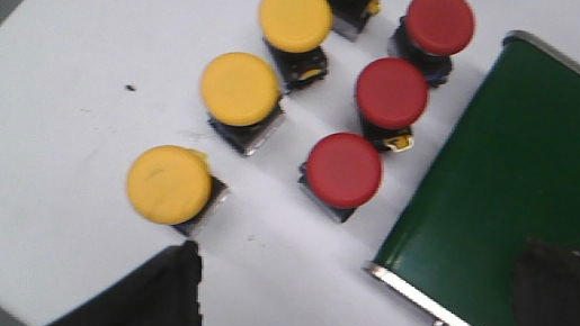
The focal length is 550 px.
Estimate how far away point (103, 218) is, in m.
0.33
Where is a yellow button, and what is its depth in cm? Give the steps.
Position in the image: (296, 16)
Edges: (259, 17), (331, 17)
Size in the image = 331 - 259 = 72 px
Real size ≈ 3.7 cm
Distance = focal length * real size / size in the image = 550 * 3.7 / 72 = 28.3 cm
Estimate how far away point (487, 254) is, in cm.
27.9
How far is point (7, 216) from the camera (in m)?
0.32
